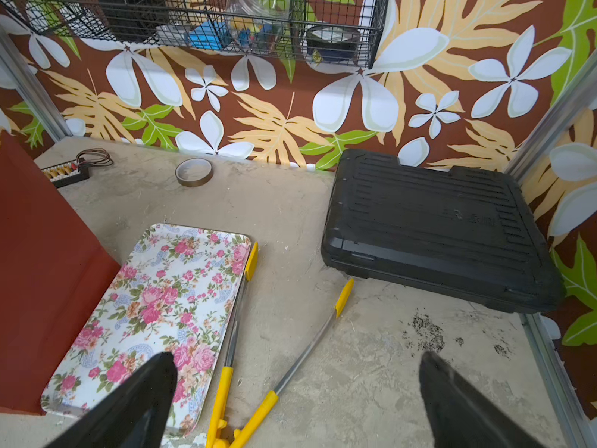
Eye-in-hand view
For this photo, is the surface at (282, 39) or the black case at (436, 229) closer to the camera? Should be the surface at (282, 39).
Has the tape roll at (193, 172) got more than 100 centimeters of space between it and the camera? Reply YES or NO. NO
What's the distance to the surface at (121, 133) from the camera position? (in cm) Roughly 70.8 centimeters.
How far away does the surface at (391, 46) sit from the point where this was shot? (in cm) I'd say 46.1 centimeters.
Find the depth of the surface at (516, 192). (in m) 0.504 meters from the camera.
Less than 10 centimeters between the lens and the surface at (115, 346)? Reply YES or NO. NO
